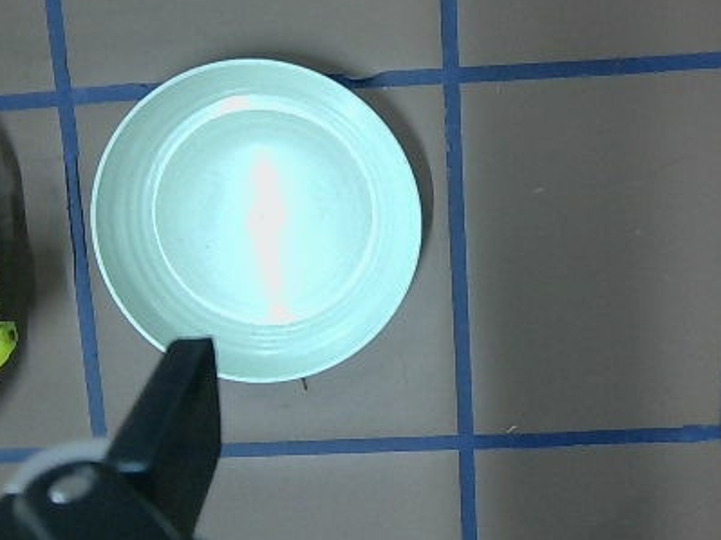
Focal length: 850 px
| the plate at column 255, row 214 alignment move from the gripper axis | Left: 114 millimetres; down: 76 millimetres |
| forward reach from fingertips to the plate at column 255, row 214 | 351 millimetres |
